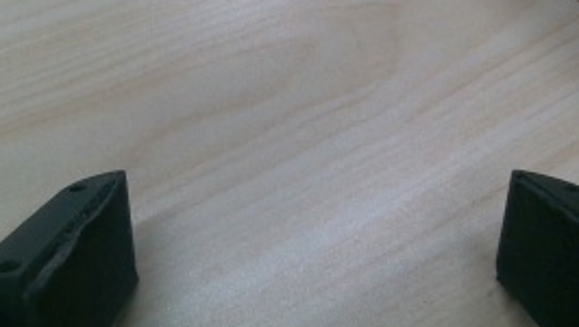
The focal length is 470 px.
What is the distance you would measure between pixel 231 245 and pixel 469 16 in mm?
98

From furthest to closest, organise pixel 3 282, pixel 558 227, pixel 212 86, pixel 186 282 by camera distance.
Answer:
pixel 212 86
pixel 186 282
pixel 558 227
pixel 3 282

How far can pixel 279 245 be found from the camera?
0.345ft

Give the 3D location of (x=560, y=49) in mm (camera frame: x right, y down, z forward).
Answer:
(77, -32, 137)

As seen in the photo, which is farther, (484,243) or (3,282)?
(484,243)

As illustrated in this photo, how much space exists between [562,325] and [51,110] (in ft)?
0.40

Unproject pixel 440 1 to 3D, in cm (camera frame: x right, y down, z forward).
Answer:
(4.6, -4.9, 14.5)

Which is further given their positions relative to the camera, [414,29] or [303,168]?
[414,29]

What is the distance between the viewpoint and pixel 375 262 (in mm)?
104

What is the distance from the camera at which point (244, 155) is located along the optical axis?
0.12 metres

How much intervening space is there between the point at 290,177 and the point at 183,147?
1.09 inches

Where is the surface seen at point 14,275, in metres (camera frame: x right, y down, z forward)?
(-0.034, 0.014, 0.057)

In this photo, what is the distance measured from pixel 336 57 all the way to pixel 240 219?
0.06 m

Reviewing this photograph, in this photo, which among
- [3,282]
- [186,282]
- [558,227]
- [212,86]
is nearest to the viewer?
[3,282]

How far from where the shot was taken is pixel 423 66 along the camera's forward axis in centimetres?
13.2

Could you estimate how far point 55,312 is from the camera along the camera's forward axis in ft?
0.20

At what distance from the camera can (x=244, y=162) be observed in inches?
4.55

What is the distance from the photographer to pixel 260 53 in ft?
0.44

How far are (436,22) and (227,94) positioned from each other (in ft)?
0.22

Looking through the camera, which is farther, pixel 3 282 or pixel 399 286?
pixel 399 286

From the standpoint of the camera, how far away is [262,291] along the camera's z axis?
0.10 meters

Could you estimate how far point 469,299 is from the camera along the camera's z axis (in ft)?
0.33

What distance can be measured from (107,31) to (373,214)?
92mm
